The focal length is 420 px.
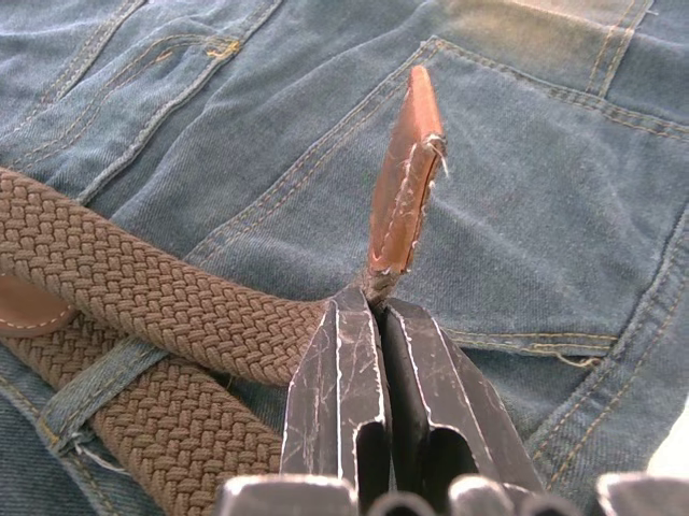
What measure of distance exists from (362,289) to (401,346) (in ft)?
0.082

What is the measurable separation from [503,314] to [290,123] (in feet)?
0.407

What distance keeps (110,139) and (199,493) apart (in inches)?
6.03

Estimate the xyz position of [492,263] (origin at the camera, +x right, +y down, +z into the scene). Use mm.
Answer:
(52, 2, 149)

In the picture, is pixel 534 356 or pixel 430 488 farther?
pixel 534 356

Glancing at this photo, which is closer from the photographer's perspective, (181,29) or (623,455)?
(623,455)

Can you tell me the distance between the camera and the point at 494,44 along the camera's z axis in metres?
0.208

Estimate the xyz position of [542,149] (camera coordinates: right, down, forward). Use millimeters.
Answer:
(82, -45, 175)

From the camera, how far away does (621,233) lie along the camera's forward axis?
15.2cm

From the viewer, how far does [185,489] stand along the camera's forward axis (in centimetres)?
10.5

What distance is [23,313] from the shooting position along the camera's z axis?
0.428 feet

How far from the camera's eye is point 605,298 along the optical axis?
0.142m

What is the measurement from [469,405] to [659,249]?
5.13 inches

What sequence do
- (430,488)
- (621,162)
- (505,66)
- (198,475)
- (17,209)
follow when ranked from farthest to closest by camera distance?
1. (505,66)
2. (621,162)
3. (17,209)
4. (198,475)
5. (430,488)

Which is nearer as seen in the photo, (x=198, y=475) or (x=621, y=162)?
(x=198, y=475)

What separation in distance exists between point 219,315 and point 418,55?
165 millimetres

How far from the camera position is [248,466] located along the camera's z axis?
10.8 cm

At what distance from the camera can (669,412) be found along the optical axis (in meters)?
0.125

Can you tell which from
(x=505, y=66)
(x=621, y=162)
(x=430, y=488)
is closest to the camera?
(x=430, y=488)

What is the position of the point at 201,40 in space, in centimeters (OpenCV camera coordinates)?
(-7.6, -11.5, 22.1)

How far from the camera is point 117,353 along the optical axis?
126mm

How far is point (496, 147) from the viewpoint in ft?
0.587

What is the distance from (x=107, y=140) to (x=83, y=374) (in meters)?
0.110
